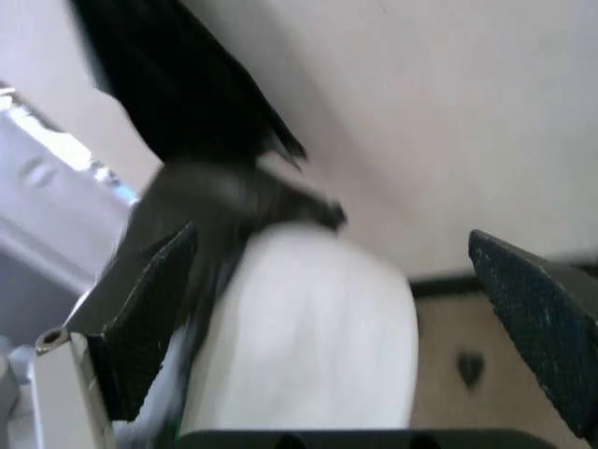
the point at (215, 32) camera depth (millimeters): 396
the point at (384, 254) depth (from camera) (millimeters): 622
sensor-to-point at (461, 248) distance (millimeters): 532
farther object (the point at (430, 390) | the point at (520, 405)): point at (430, 390)
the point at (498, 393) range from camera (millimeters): 479
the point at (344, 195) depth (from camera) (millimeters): 542
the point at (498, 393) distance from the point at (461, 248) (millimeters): 182
